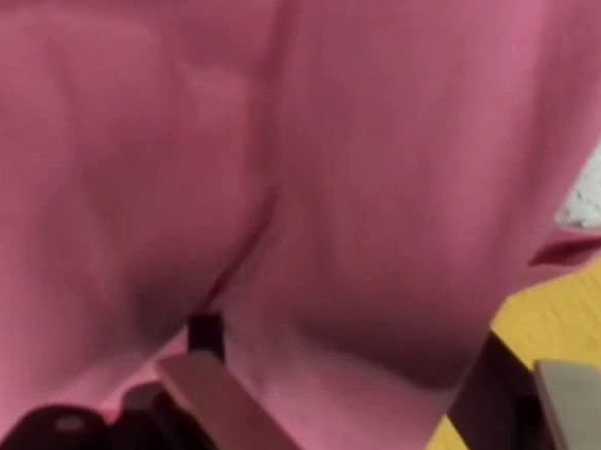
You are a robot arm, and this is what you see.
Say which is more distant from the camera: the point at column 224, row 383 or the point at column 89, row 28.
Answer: For the point at column 224, row 383 versus the point at column 89, row 28, the deeper object is the point at column 89, row 28.
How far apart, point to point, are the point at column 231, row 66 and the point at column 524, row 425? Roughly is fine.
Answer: As the crow flies, the point at column 231, row 66 to the point at column 524, row 425 is 9 cm.
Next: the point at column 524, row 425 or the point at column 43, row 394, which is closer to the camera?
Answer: The nearer to the camera, of the point at column 524, row 425 and the point at column 43, row 394, is the point at column 524, row 425.
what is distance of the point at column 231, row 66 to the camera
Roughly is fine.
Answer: The distance from the camera to the point at column 231, row 66 is 16 cm.
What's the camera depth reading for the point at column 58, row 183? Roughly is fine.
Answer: The photo places the point at column 58, row 183 at a depth of 16 cm.
